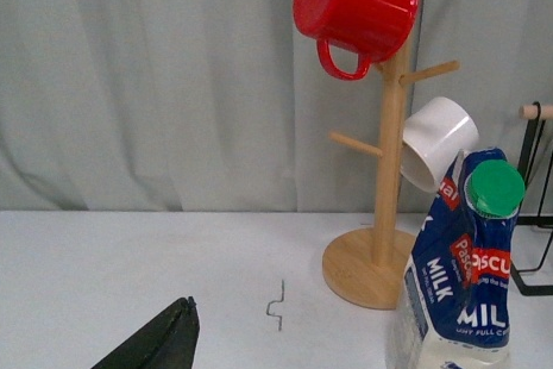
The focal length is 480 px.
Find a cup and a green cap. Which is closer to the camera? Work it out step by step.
Cup: at (356, 1), depth ≈ 31.7 cm
Green cap: at (496, 183), depth ≈ 25.7 cm
Comparison: 25.7 < 31.7
Closer: green cap
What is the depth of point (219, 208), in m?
0.595
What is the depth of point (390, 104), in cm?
40.2
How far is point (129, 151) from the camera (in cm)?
53.8
